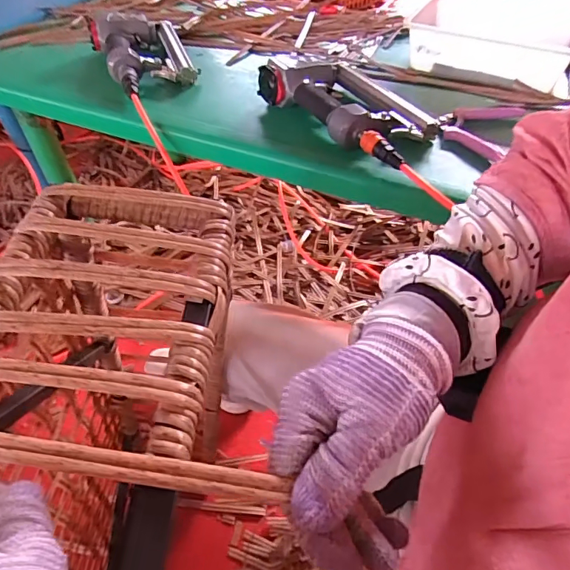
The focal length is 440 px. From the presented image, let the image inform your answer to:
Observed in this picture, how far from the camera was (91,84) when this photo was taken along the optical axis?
0.732 metres

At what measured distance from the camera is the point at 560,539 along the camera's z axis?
180 millimetres

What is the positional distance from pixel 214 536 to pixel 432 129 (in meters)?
0.716

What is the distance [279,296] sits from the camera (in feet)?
3.348

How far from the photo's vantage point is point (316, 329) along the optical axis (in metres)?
0.494

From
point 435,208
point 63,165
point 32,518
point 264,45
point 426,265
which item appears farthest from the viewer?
point 63,165

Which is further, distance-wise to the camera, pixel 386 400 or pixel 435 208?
pixel 435 208

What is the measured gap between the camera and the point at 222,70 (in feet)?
2.513

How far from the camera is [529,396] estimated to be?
218mm

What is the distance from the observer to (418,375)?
0.711 feet

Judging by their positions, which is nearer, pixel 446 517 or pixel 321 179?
pixel 446 517

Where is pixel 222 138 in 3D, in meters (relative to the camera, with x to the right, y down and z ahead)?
(-0.091, -0.212, 0.622)

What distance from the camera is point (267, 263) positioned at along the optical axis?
1.105 m

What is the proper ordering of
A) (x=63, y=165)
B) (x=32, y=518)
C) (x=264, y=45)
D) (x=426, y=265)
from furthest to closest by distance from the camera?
1. (x=63, y=165)
2. (x=264, y=45)
3. (x=426, y=265)
4. (x=32, y=518)

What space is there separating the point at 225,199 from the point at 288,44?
1.757 ft

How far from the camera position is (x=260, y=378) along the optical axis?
1.555ft

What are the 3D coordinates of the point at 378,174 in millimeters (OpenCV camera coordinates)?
(118, -142, 556)

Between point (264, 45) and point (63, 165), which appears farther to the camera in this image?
point (63, 165)

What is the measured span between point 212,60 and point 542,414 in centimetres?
80.0

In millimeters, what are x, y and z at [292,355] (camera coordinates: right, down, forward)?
(7, 73, 471)

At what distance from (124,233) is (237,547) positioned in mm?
648

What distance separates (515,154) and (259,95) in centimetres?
47.2

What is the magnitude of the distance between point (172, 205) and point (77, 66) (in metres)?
0.656
